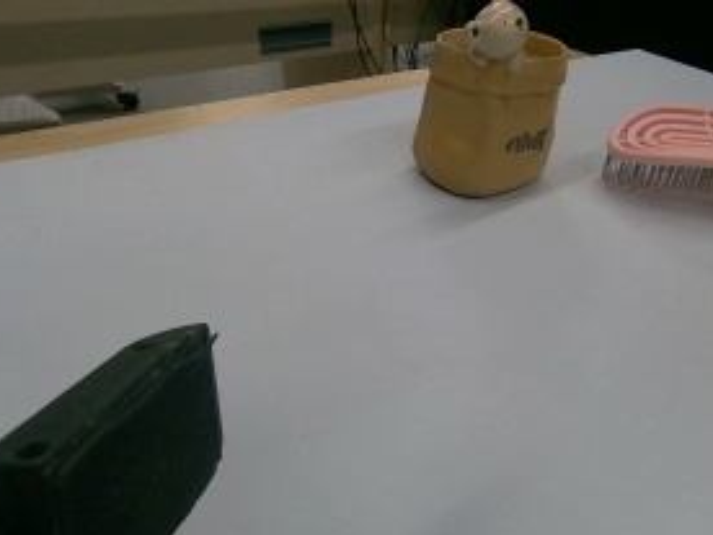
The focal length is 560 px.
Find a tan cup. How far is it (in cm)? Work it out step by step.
Pixel: (481, 143)
Edges: (425, 99), (554, 125)
Size in the image = sqrt((554 - 425)^2 + (125 - 99)^2) = 132 px
True size ≈ 7.5 cm
Distance from the camera = focal length * true size / size in the image = 560 * 7.5 / 132 = 31.8 cm
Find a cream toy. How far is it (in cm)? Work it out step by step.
Pixel: (497, 32)
Edges: (465, 28), (524, 37)
Size in the image = sqrt((524 - 465)^2 + (37 - 28)^2) = 60 px
True size ≈ 2.9 cm
Distance from the camera = focal length * true size / size in the image = 560 * 2.9 / 60 = 27.1 cm
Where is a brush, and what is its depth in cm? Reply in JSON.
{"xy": [683, 148], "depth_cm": 33.4}
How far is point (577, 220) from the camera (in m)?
0.320
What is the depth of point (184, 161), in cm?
33.7
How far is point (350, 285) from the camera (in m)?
0.255
